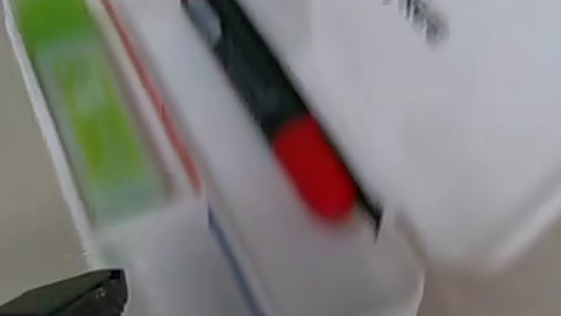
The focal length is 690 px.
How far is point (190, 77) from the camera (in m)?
0.264
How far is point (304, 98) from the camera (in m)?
0.239
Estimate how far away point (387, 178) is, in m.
0.218
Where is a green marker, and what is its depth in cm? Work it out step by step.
Pixel: (119, 180)
Edges: (51, 112), (118, 86)
Span in pixels = sqrt((118 - 51)**2 + (112 - 86)**2) = 72 px
Physical span ~ 2.6 cm
Distance = focal length * physical span / span in pixels = 690 * 2.6 / 72 = 24.9 cm
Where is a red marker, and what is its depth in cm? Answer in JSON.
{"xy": [309, 159], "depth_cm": 22.3}
